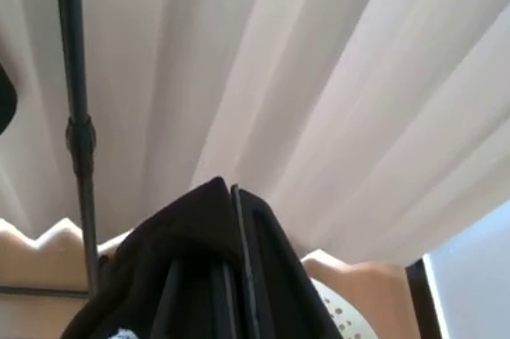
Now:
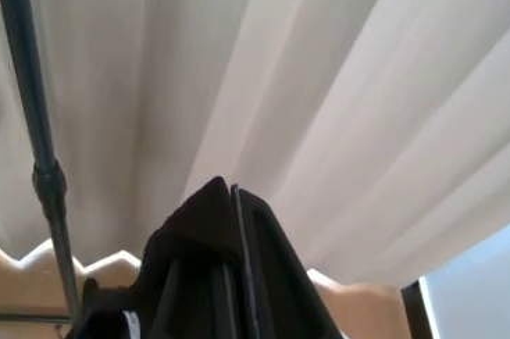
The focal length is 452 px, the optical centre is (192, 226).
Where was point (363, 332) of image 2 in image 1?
[369, 310]
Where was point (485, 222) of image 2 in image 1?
[487, 198]
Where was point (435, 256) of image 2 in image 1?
[438, 234]
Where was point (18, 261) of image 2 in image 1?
[34, 241]
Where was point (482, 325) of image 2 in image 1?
[484, 299]
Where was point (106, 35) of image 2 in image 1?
[128, 7]
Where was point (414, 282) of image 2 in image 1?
[418, 260]
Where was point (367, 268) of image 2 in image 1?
[372, 247]
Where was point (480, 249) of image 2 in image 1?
[482, 226]
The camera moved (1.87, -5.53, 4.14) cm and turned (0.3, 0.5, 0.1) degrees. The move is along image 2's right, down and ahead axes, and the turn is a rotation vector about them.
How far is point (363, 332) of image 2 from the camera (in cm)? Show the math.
Same point in image 1: (369, 310)
Lens distortion: small
Corrected for the turn = (369, 310) rotated by (-0.3, -0.5, -0.1) degrees = (365, 312)
Disparity in y = 312 - 332 = -20 px
Pixels from centre = 312 - 226 = 86 px
Depth = (focal length * move down - pixels from centre * move ahead) / disparity = (452 * (-5.53) - 86 * 4.14) / (-20) = (-2499.56 - 356.04) / (-20) = -2855.6 / (-20) = 142.8 cm
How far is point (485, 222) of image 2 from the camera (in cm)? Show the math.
Same point in image 1: (487, 198)
Lens distortion: small
Corrected for the turn = (487, 198) rotated by (-0.3, -0.5, -0.1) degrees = (481, 200)
Disparity in y = 200 - 222 = -22 px
Pixels from centre = 200 - 226 = -26 px
Depth = (focal length * move down - pixels from centre * move ahead) / disparity = (452 * (-5.53) - (-26) * 4.14) / (-22) = (-2499.56 - (-107.64)) / (-22) = -2391.92 / (-22) = 108.7 cm
